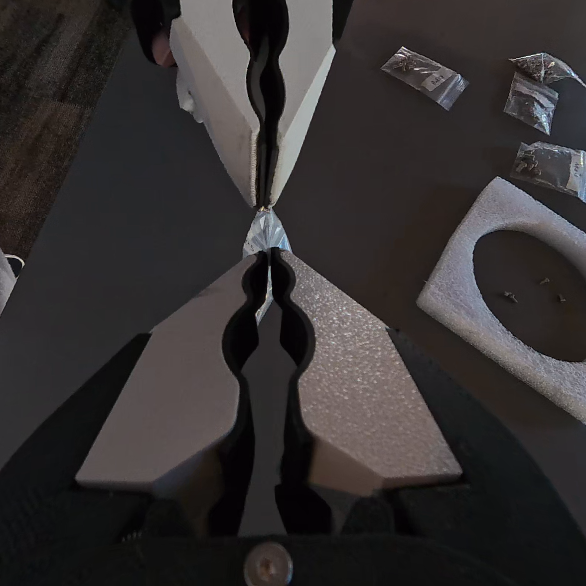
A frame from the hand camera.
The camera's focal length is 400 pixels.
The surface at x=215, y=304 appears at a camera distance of 104 millimetres.
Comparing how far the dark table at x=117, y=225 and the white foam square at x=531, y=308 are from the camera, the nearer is the dark table.
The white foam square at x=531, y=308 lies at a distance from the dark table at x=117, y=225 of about 250 millimetres.
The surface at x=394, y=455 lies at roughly 69 millimetres from the camera.
